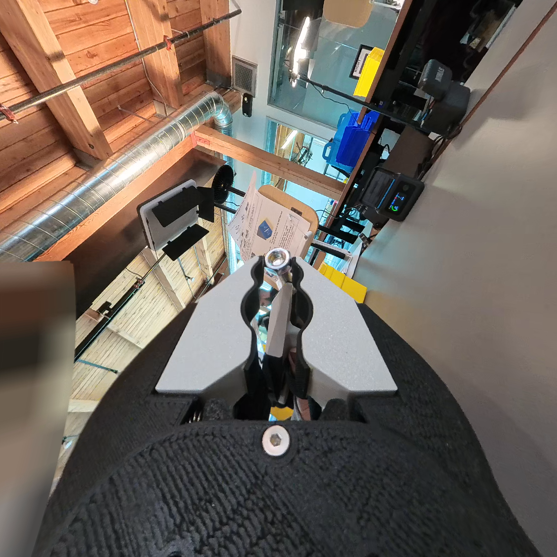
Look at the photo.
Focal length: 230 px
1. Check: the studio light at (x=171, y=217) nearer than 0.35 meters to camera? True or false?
false
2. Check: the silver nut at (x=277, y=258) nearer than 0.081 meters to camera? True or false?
false
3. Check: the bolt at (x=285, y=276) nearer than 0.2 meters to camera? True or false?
true
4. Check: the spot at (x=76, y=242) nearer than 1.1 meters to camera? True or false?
false
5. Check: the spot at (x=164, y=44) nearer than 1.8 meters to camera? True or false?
false
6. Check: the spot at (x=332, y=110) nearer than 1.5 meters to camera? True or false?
false
